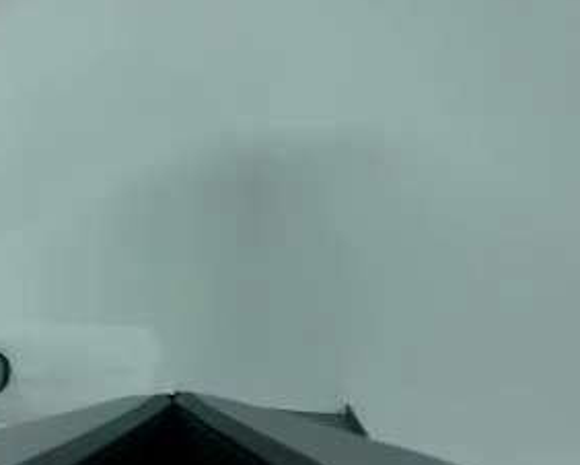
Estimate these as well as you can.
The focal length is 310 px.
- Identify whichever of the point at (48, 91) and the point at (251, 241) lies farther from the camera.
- The point at (48, 91)
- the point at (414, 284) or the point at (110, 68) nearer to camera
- The point at (414, 284)
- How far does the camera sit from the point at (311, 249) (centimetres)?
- 30.9 cm
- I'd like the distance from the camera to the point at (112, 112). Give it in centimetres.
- 35.4 cm
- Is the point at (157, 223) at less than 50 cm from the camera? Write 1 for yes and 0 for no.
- 1
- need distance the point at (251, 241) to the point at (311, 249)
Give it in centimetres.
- 5.8 cm
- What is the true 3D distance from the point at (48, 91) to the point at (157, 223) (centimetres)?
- 32.8 cm
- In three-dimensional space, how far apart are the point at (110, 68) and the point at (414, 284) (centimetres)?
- 47.7 cm
